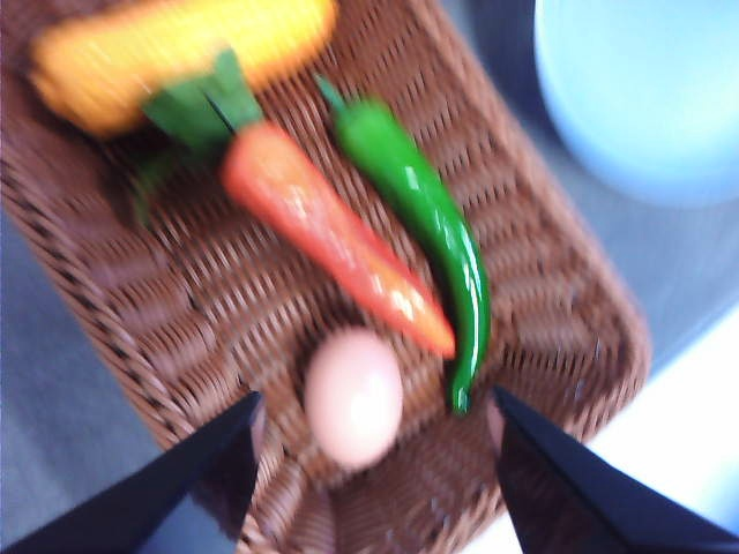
<question>For the green chili near x=423, y=214 and the corn cob near x=173, y=52, whose distance to the camera is larger?</question>
<answer>The green chili</answer>
<question>What's the additional depth of the spot at x=358, y=76 compared with the carrot near x=330, y=231? No need to be exact.</question>
<answer>43 mm</answer>
<question>Need depth of the egg near x=355, y=395 from the camera. No need to be exact.</question>
<answer>219 mm</answer>
